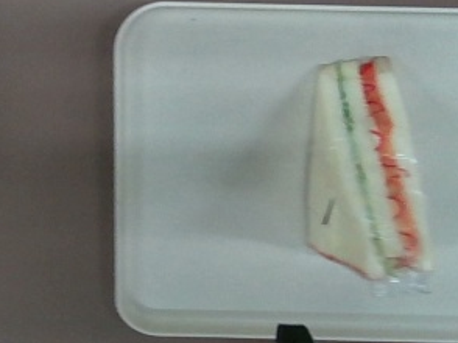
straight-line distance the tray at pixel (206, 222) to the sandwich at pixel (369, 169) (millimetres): 134
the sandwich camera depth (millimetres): 377
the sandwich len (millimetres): 150
